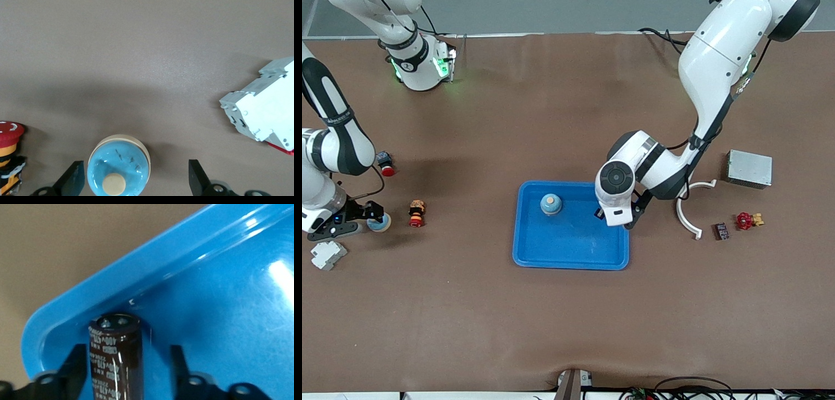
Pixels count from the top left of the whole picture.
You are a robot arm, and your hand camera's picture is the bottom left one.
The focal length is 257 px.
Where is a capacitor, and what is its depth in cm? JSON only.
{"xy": [116, 367], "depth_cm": 13.5}
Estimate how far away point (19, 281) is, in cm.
17.2
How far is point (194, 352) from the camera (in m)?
0.153
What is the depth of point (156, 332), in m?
0.156
